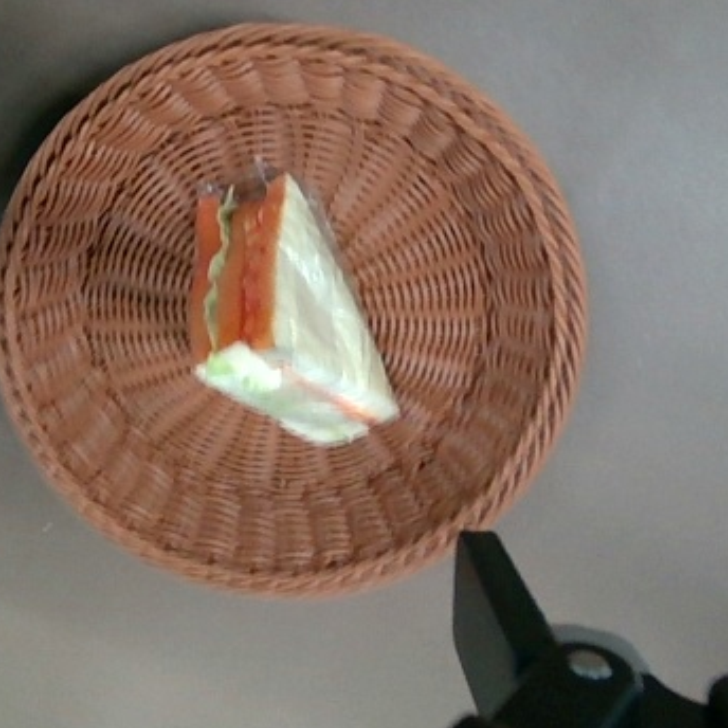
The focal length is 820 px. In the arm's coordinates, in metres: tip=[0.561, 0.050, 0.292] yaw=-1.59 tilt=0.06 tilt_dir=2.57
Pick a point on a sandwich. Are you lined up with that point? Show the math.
Sandwich: pixel (288, 316)
Going straight down, the gripper lands at: (260, 322)
Gap right in the picture ≈ 0.011 m
Gap up in the picture ≈ -0.001 m
Picture right, in the arm's axes = (cos(yaw), sin(yaw)) = (cos(-1.59), sin(-1.59)) = (-0.019, -1.000)
Picture up, in the arm's axes = (-sin(yaw), cos(yaw)) = (1.000, -0.019)
Move = gap right · picture right + gap up · picture up = 0.011 · (-0.019, -1.000) + (-0.001) · (1.000, -0.019) = (-0.001, -0.011) m
Target = tip + move = (0.561, 0.050) + (-0.001, -0.011) = (0.560, 0.039) m
Length of the move = √((-0.001)² + (-0.011)²) = 0.011 m
Lined up (within 0.02 m)? 0.011 < 0.02, so yes
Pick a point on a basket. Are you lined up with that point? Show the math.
Basket: pixel (125, 460)
Going straight down, the gripper lands at: (260, 322)
Gap right in the picture ≈ -0.081 m
Gap up in the picture ≈ -0.107 m
Picture right, in the arm's axes = (cos(yaw), sin(yaw)) = (cos(-1.59), sin(-1.59)) = (-0.019, -1.000)
Picture up, in the arm's axes = (-sin(yaw), cos(yaw)) = (1.000, -0.019)
Move = gap right · picture right + gap up · picture up = -0.081 · (-0.019, -1.000) + (-0.107) · (1.000, -0.019) = (-0.105, 0.083) m
Target = tip + move = (0.561, 0.050) + (-0.105, 0.083) = (0.456, 0.133) m
Length of the move = √((-0.105)² + 0.083²) = 0.134 m
Lined up (within 0.02 m)? 0.134 ≥ 0.02, so no
